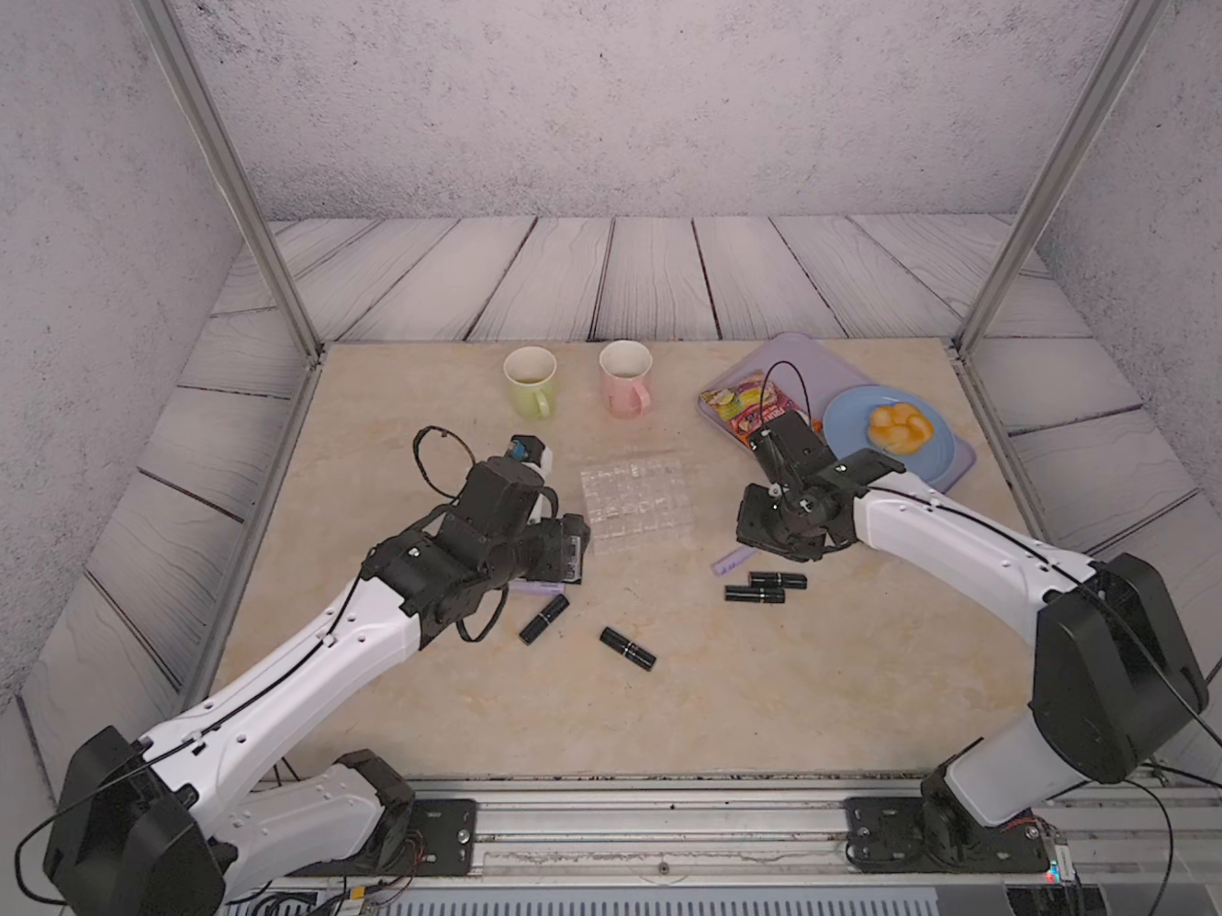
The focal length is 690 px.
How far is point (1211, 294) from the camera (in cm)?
76.9
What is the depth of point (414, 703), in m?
0.842
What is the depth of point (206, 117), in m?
0.927
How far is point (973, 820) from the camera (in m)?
0.628
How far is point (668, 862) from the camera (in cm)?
73.8
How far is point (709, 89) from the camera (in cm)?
92.8
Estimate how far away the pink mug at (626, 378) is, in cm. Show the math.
Actual span ~ 12.4 cm
Opposite edges: (626, 338), (626, 418)
Span in pixels = 418 - 338 = 80 px
Distance from the camera = focal length * actual span / span in pixels = 690 * 12.4 / 80 = 107.0 cm
